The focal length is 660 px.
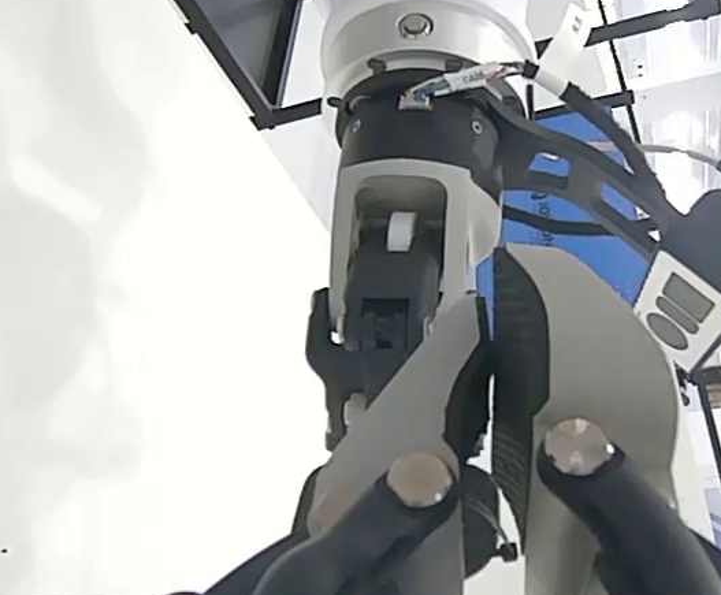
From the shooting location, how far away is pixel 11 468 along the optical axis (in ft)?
1.113

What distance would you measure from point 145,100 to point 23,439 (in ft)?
0.665

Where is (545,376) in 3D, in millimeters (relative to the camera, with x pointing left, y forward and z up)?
(-25, 93, -11)

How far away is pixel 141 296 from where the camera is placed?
420mm

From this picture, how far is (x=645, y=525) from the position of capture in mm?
72

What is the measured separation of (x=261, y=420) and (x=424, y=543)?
1.481 ft

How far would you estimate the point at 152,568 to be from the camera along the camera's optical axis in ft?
1.348

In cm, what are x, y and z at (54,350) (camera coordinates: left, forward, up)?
(14.3, 36.4, -2.3)

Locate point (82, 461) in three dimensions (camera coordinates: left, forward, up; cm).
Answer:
(13.3, 37.5, -7.8)

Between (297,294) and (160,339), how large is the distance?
165mm

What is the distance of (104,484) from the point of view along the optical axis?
0.387m

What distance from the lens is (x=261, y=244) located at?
0.537m

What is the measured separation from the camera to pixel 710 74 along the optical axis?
3.516 meters

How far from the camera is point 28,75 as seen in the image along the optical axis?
358 millimetres

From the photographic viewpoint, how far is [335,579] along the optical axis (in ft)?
0.246
